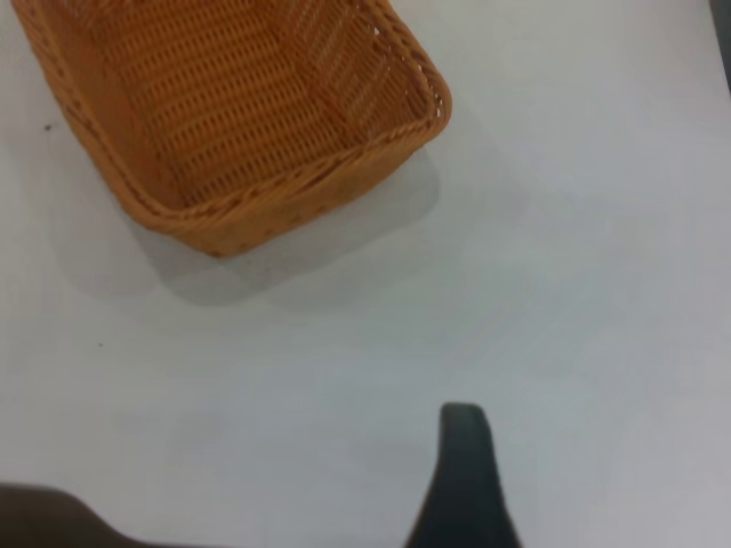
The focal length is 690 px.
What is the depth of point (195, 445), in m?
0.40
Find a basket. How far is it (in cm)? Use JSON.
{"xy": [232, 119], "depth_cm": 49.1}
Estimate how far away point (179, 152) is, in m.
0.48
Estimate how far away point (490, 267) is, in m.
0.47
